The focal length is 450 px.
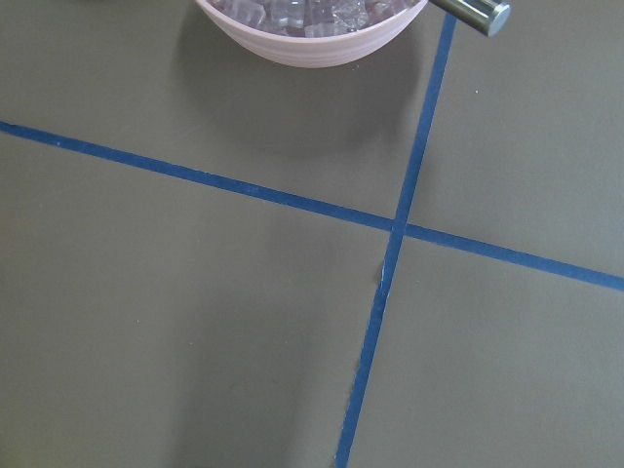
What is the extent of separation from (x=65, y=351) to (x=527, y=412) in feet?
1.166

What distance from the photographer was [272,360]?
0.345m

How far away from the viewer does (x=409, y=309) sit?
1.139ft

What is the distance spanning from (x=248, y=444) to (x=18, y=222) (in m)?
0.256

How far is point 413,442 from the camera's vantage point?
0.334m

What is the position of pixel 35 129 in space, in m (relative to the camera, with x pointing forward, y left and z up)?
(0.378, 0.233, 0.087)

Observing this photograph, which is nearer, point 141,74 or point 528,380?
point 528,380

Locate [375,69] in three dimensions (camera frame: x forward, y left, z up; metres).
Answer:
(0.374, -0.052, 0.135)

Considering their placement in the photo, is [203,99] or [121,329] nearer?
[121,329]

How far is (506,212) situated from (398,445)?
19.6 centimetres

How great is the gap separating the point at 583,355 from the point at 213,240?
29.7cm

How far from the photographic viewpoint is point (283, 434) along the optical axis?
338 millimetres

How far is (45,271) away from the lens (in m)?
0.360

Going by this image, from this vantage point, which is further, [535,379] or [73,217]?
[73,217]

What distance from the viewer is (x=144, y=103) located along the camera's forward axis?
377 mm

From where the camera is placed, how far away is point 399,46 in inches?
14.82

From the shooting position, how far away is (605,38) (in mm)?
372

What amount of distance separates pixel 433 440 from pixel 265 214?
21.3cm

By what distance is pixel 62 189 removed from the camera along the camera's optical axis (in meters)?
0.369

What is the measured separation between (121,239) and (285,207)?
0.440 feet

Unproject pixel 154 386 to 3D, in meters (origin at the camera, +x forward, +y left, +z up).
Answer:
(0.345, 0.122, -0.118)
